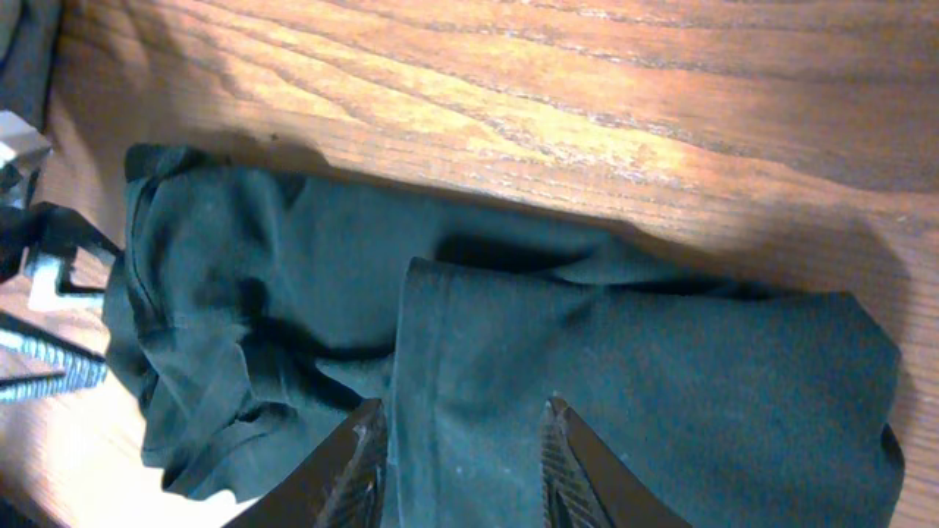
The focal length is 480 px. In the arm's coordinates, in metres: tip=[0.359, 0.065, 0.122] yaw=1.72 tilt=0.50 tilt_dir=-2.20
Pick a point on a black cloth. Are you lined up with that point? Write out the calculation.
Black cloth: at (311, 292)
Spot straight below the gripper: (561, 327)
Offset right in the image ≈ -0.138 m
Offset up in the image ≈ 0.004 m
Image right, in the arm's axes = (cos(yaw), sin(yaw)) = (cos(1.72), sin(1.72)) = (-0.149, 0.989)
Image up, in the arm's axes = (-sin(yaw), cos(yaw)) = (-0.989, -0.149)
Move = offset right × image right + offset up × image up = -0.138 × (-0.149, 0.989) + 0.004 × (-0.989, -0.149) = (0.017, -0.137) m
Goal = tip + move = (0.359, 0.065) + (0.017, -0.137) = (0.376, -0.072) m
Length of the move = √(0.017² + (-0.137)²) = 0.138 m
Lined up (within 0.02 m)? 0.138 ≥ 0.02, so no
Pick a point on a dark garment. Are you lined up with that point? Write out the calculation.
Dark garment: at (27, 60)
Spot straight below the gripper: (561, 327)
Offset right in the image ≈ -0.376 m
Offset up in the image ≈ 0.153 m
Image right, in the arm's axes = (cos(yaw), sin(yaw)) = (cos(1.72), sin(1.72)) = (-0.149, 0.989)
Image up, in the arm's axes = (-sin(yaw), cos(yaw)) = (-0.989, -0.149)
Move = offset right × image right + offset up × image up = -0.376 × (-0.149, 0.989) + 0.153 × (-0.989, -0.149) = (-0.095, -0.395) m
Goal = tip + move = (0.359, 0.065) + (-0.095, -0.395) = (0.264, -0.330) m
Length of the move = √((-0.095)² + (-0.395)²) = 0.406 m
Lined up (within 0.02 m)? 0.406 ≥ 0.02, so no
